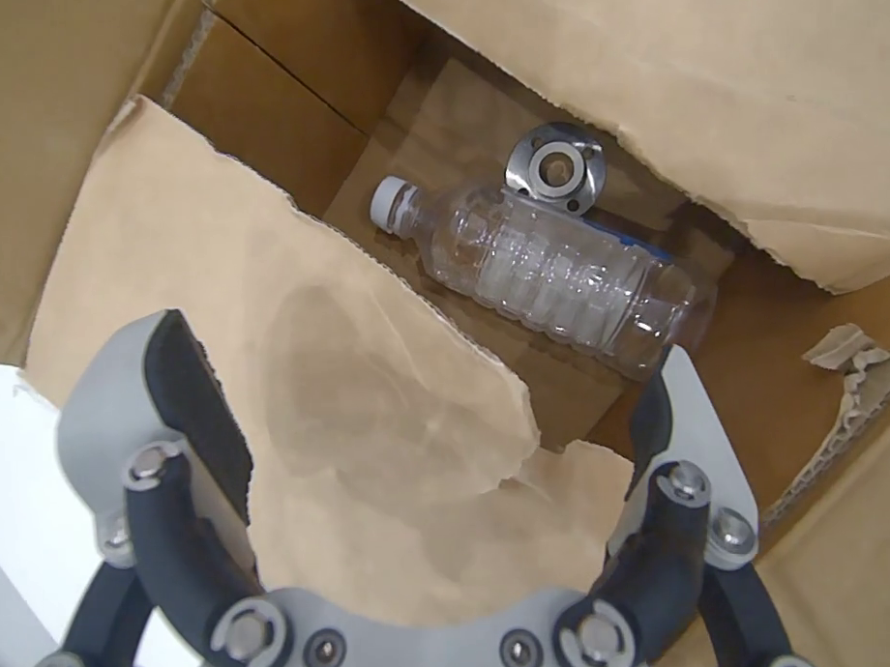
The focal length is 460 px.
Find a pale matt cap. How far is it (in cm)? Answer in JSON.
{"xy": [391, 185], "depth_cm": 25.5}
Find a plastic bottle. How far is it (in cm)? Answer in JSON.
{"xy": [588, 295], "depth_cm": 23.8}
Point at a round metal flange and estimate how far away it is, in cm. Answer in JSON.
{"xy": [554, 163], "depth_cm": 25.6}
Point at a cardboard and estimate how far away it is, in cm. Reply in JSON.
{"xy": [816, 18], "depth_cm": 11.9}
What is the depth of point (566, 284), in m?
0.24
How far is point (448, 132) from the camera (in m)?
0.28
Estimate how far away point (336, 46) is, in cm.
20.4
